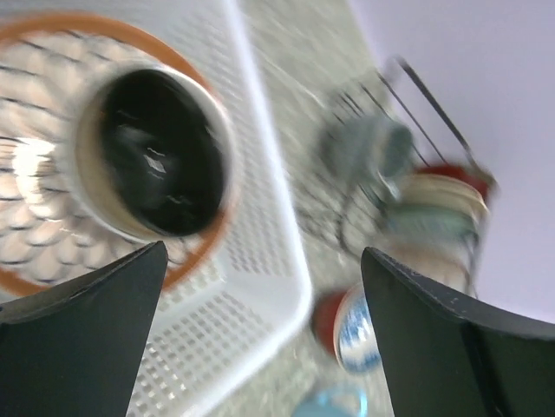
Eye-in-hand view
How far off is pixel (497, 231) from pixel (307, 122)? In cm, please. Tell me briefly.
I'd say 52.5 centimetres.
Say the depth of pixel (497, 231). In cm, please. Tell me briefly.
That's 72.3 centimetres.
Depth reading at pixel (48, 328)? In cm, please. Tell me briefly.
It's about 7.4 centimetres away.
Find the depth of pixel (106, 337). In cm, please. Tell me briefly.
Around 9.8 centimetres.
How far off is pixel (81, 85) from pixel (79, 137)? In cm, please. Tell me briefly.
I'd say 7.6 centimetres.
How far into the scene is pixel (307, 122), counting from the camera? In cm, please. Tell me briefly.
Approximately 47.4 centimetres.
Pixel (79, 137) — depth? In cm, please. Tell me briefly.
Somewhere near 19.5 centimetres.
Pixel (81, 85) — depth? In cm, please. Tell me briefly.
Roughly 24.5 centimetres from the viewpoint.
